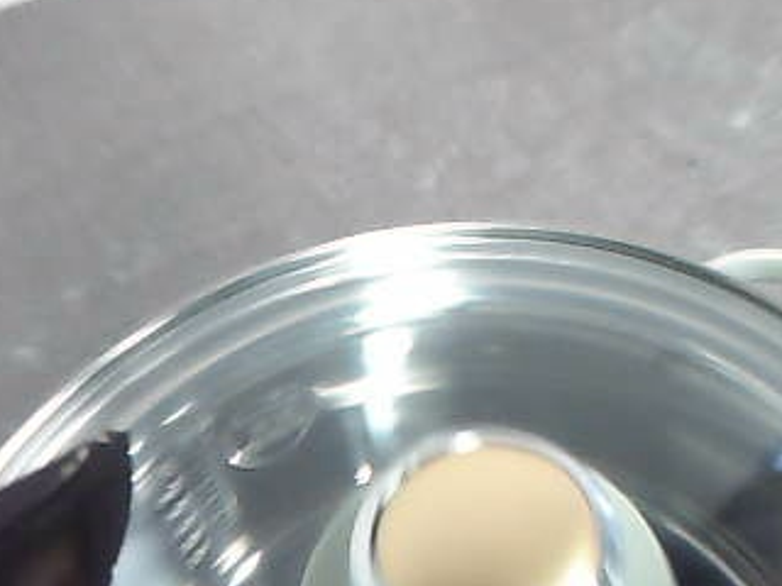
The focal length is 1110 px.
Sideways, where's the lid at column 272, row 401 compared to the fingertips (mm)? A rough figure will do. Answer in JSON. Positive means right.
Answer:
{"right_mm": -61}
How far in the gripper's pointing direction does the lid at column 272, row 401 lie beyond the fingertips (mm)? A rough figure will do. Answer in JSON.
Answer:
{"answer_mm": 138}
